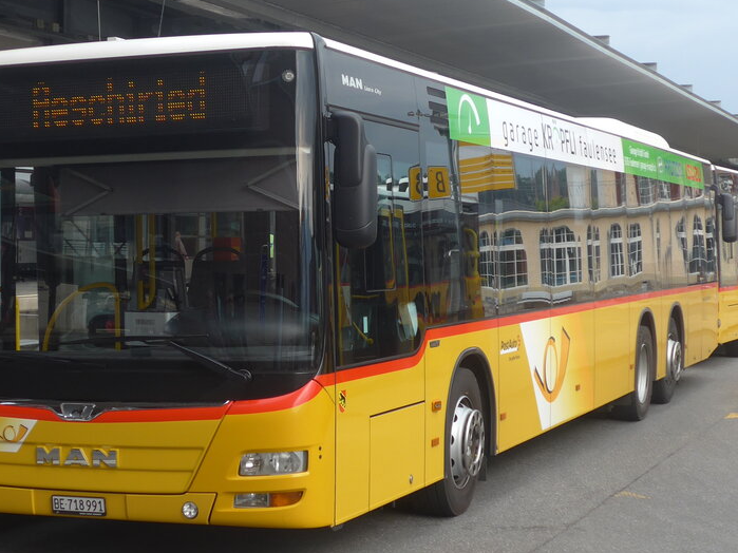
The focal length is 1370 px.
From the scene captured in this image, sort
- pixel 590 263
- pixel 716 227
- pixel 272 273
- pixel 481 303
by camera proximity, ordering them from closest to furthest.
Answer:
1. pixel 272 273
2. pixel 481 303
3. pixel 590 263
4. pixel 716 227

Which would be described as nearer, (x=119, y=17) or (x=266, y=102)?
(x=266, y=102)

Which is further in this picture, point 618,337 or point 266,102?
point 618,337

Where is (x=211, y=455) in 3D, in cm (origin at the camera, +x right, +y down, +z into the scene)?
(-79, 90, 690)

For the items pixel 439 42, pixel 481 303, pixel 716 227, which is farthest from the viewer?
pixel 716 227

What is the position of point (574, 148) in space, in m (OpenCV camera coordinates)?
(1.78, -1.11, 11.96)

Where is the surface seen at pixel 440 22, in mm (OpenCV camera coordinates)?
(778, -2760, 14942)

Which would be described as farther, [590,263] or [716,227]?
[716,227]

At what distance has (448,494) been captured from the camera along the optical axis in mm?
8706

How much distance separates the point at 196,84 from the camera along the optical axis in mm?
7066

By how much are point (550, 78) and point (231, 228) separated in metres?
13.0

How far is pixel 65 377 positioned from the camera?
7132 millimetres

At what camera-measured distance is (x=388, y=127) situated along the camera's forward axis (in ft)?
26.1

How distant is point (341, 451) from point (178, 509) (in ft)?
2.94

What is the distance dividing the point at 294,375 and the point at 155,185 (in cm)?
123

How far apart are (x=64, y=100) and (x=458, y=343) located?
299 cm

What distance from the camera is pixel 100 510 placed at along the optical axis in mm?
7053

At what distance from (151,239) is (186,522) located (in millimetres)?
1473

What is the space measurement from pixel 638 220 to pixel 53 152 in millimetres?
8071

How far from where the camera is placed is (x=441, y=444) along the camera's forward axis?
27.9 feet

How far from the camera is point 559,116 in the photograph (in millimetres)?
11565

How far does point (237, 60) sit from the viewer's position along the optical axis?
23.1 feet

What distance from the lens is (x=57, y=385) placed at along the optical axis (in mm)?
7146
